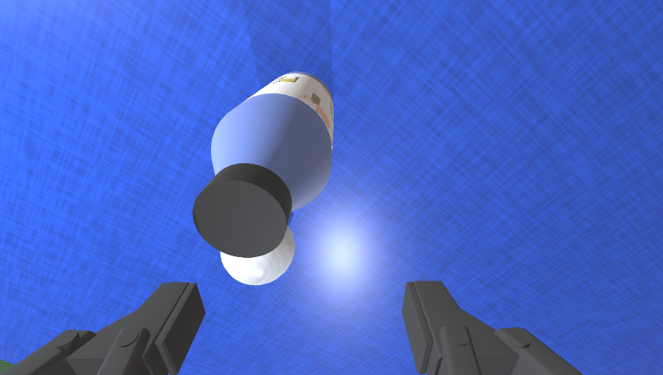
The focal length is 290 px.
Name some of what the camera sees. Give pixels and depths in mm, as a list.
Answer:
- bottle (277,144): 109 mm
- ball (263,264): 236 mm

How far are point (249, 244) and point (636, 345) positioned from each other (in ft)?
1.790

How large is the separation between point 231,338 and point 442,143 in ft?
1.181

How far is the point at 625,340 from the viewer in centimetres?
37.1

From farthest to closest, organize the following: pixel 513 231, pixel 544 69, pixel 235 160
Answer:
pixel 513 231, pixel 544 69, pixel 235 160

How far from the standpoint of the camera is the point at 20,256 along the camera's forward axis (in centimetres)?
32.1

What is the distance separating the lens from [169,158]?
0.861 feet

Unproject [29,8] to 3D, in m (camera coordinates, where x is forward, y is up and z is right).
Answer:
(0.209, 0.131, -0.221)

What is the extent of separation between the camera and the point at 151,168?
267 millimetres

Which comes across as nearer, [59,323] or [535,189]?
[535,189]

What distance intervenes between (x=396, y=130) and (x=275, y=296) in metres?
0.239

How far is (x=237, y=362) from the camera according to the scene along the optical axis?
40.7cm

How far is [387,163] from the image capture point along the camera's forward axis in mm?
261

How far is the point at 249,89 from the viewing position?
23.3 cm

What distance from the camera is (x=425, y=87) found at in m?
0.230

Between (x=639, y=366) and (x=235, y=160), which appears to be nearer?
(x=235, y=160)

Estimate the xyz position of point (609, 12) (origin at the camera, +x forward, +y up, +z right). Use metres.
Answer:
(0.204, 0.125, 0.198)

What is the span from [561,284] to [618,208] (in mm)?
104
